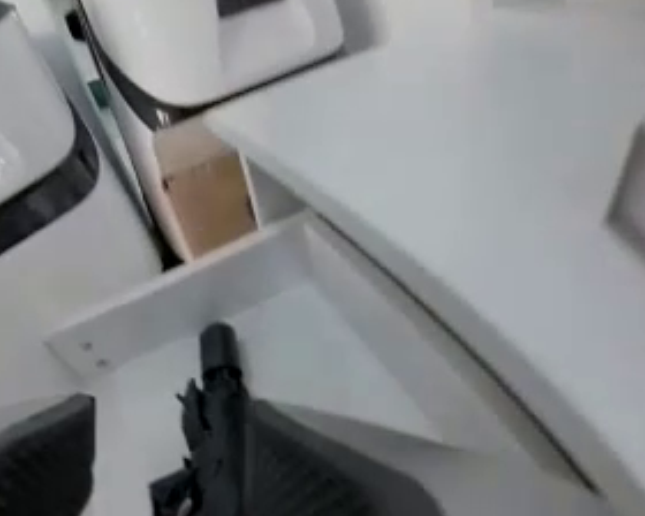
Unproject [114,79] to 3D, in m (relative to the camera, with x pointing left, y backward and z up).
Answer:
(0.436, -0.619, 0.410)

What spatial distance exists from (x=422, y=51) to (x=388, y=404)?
0.324m

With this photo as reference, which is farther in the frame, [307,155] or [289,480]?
[307,155]

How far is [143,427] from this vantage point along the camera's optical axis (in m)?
0.284

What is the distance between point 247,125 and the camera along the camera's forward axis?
255 mm

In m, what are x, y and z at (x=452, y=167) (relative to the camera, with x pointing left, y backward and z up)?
(-0.068, -0.186, 0.044)

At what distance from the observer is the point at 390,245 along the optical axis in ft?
0.503

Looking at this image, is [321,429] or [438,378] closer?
[321,429]

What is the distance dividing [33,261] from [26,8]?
947 millimetres

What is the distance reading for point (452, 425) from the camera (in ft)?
0.883

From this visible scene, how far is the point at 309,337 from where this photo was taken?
0.367m

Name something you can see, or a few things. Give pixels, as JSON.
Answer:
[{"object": "umbrella", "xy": [217, 475]}]

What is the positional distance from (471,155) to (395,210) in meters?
0.062

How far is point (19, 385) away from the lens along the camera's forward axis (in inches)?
7.67

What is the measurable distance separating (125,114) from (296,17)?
442 millimetres

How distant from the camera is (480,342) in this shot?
125 millimetres

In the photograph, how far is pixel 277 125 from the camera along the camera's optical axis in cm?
24.8

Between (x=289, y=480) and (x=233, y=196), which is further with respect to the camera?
(x=233, y=196)
